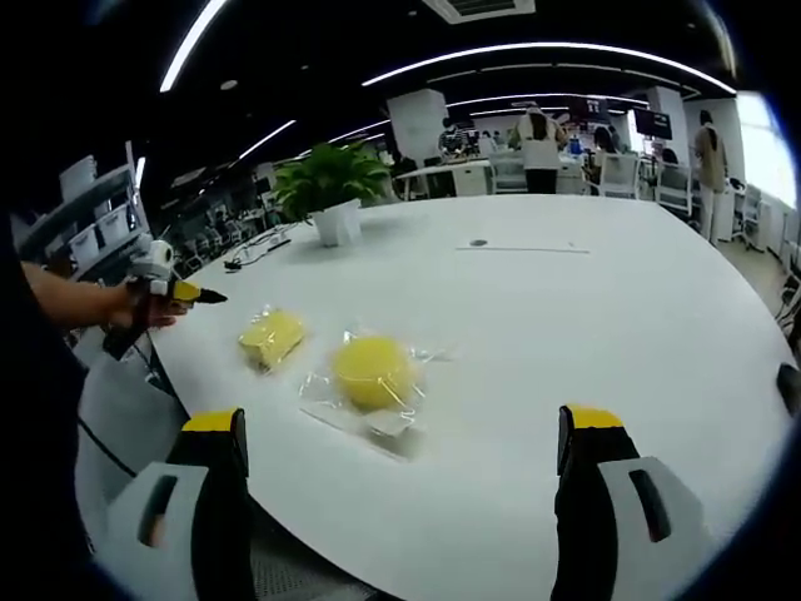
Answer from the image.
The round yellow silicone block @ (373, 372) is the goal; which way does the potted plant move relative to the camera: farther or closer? Closer
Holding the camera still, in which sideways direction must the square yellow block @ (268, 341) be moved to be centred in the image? Right
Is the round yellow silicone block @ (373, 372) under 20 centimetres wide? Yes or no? Yes
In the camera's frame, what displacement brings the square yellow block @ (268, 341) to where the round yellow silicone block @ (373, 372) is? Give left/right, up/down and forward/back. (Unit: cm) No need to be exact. Right 16 centimetres; down 1 centimetre; back 9 centimetres
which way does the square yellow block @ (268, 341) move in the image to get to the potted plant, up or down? Up
